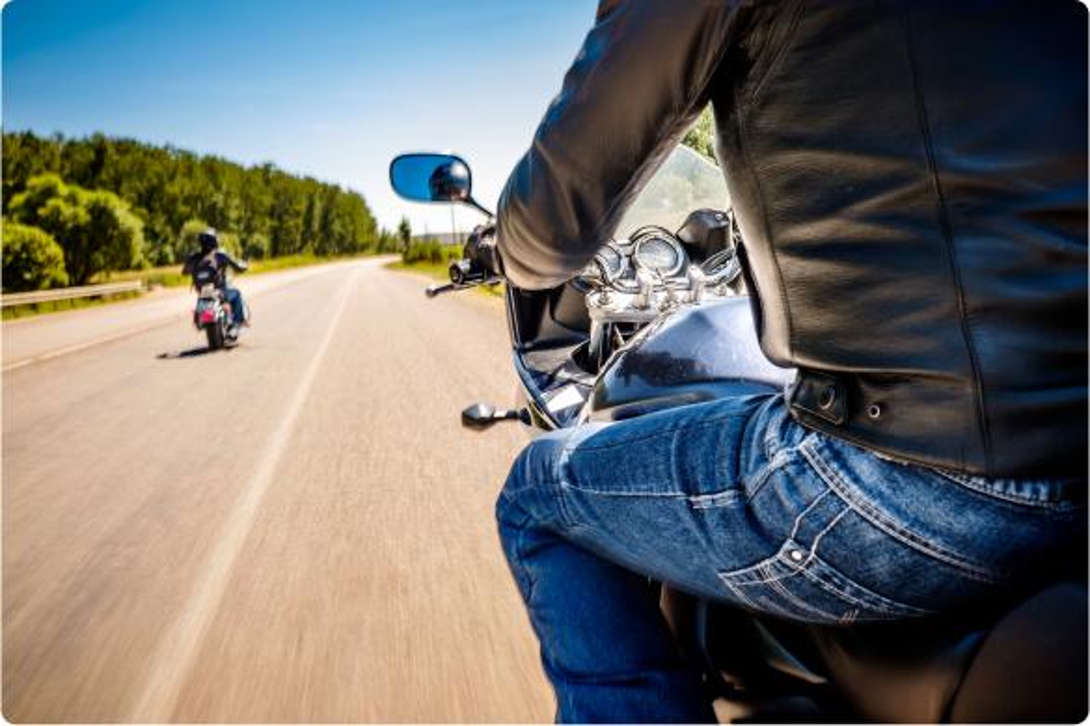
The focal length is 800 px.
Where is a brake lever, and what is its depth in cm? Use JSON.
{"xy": [461, 285], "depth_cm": 95.3}
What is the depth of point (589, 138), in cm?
51.3
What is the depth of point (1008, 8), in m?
0.376
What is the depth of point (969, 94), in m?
0.381
